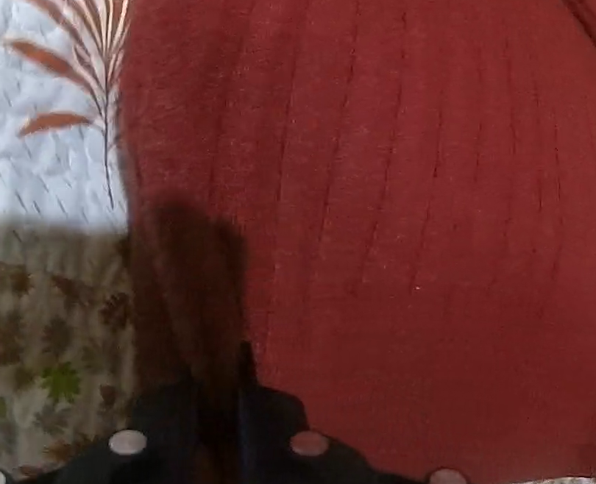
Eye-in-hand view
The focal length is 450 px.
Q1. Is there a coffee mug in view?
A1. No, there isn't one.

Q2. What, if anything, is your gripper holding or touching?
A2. The gripper doesn't appear to be holding anything, though it is over the red fabric and I can't tell whether it is touching it.

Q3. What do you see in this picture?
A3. A dark red piece of knit-looking clothing lies on a pale fabric printed with leaves, with dark gripper parts and a shadow at the bottom.

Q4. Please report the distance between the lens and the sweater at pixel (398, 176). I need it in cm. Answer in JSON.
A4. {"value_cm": 14.6}

